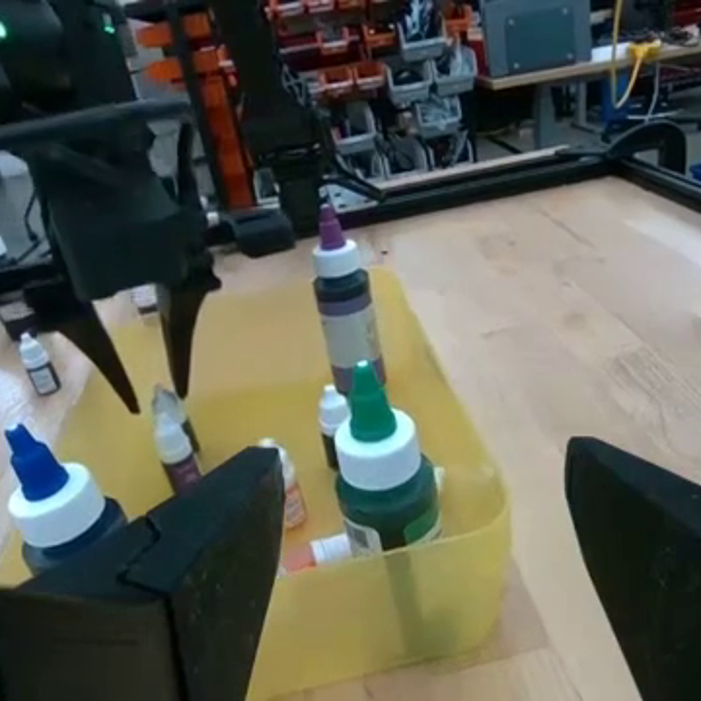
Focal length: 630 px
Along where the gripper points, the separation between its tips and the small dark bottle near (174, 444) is 199 millimetres.
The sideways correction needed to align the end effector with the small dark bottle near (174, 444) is 112 millimetres left.
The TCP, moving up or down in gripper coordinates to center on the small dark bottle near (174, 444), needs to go 106 millimetres down.
